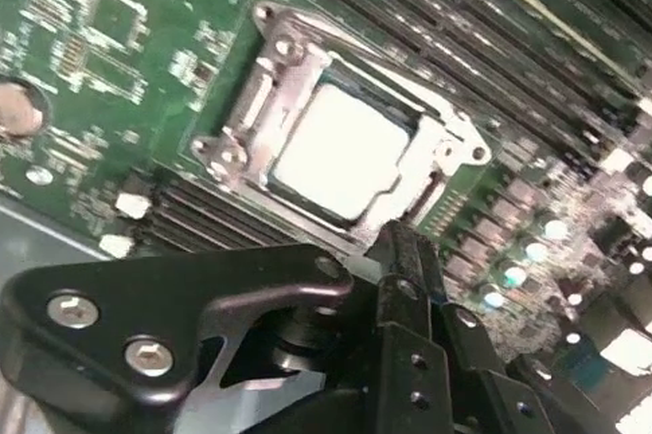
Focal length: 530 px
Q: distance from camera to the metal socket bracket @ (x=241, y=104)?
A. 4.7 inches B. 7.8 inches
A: B. 7.8 inches
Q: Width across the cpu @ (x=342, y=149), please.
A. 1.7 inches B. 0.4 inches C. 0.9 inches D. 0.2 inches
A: A. 1.7 inches
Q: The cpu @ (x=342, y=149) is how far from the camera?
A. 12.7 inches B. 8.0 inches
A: B. 8.0 inches
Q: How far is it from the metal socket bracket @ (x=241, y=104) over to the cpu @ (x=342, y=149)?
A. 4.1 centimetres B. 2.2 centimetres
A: A. 4.1 centimetres
